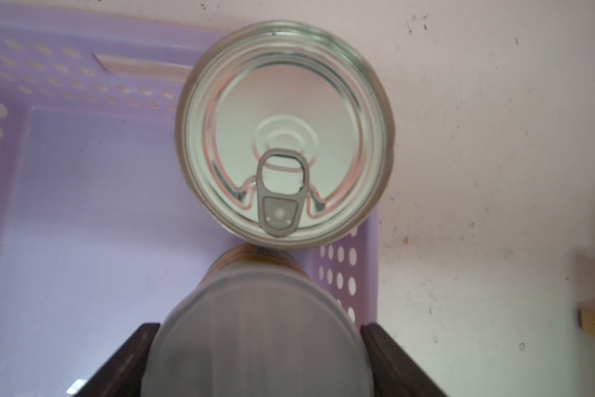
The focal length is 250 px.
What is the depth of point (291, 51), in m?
0.103
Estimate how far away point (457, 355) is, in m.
0.206
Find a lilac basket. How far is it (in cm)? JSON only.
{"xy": [71, 235], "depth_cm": 19.2}
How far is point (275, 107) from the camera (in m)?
0.102
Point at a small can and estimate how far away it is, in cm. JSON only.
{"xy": [285, 124], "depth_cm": 10.2}
